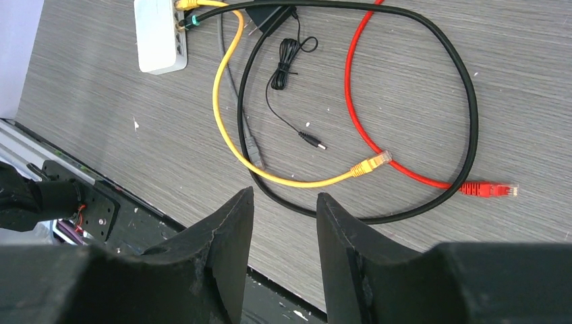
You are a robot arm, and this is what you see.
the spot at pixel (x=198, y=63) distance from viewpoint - 0.404 meters.
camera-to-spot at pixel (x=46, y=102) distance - 0.540 meters.
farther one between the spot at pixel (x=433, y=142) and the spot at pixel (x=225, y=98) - The spot at pixel (x=225, y=98).
